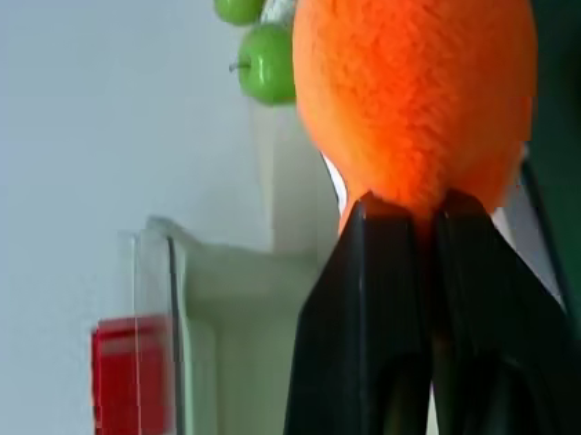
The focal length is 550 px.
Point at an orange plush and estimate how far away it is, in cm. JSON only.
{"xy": [417, 54], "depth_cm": 8.5}
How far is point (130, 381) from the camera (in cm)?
34.0
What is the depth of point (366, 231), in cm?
7.6
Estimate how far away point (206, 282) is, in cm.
29.6
